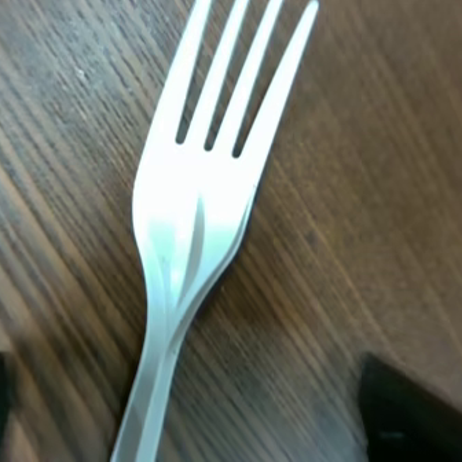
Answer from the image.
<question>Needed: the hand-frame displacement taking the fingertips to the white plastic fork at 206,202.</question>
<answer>0.006 m right, then 0.029 m up, then 0.024 m forward</answer>
